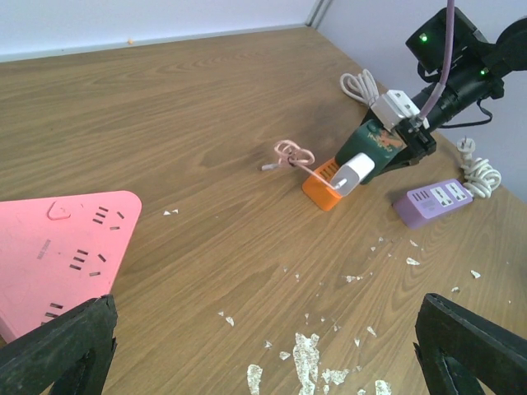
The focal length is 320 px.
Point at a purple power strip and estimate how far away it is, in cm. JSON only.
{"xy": [423, 205], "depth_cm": 46.6}
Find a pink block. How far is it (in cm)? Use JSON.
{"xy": [62, 244], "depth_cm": 23.6}
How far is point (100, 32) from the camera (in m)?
0.45
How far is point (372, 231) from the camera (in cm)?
43.6
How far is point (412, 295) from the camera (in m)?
0.40
